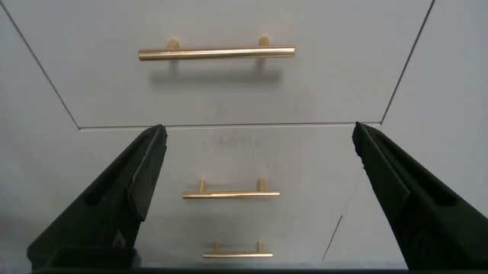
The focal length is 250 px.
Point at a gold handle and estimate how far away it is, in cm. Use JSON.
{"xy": [264, 50], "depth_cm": 22.3}
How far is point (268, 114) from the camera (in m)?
0.307
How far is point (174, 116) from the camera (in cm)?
30.7
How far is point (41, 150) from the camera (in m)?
0.349
